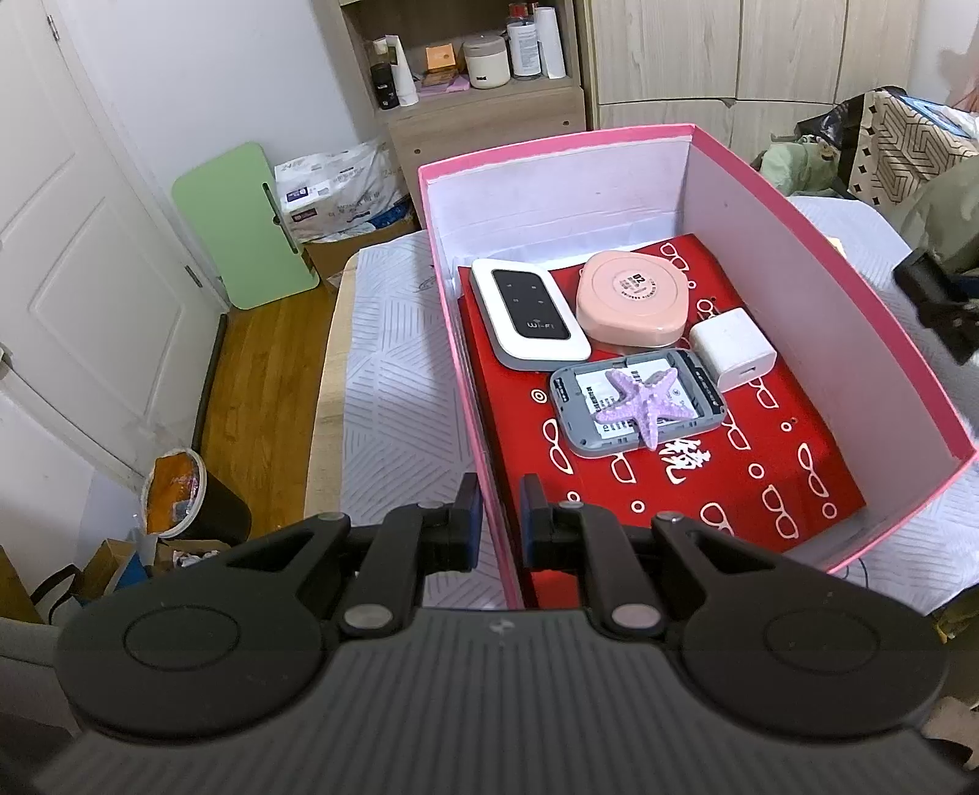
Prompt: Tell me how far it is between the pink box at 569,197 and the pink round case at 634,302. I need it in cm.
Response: Approximately 10.0 centimeters.

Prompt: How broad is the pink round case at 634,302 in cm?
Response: Approximately 7.3 centimeters.

